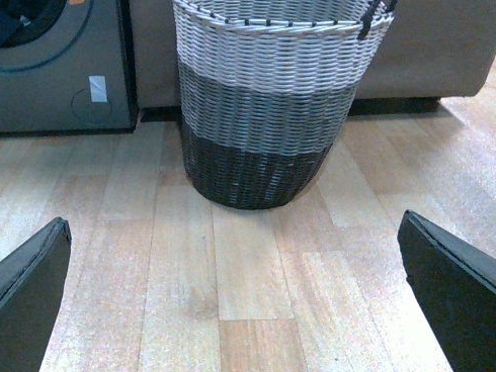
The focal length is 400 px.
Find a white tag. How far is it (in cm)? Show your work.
Location: (96, 81)
Edge pixels: (97, 76), (99, 102)
Size in the image = √((99 − 97)² + (102 − 76)²) = 26 px
Real size ≈ 6.8 cm
Distance = focal length × real size / size in the image = 400 × 6.8 / 26 = 104.6 cm
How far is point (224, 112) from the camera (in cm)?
75.6
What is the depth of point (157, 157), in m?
1.050
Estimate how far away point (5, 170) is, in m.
1.009
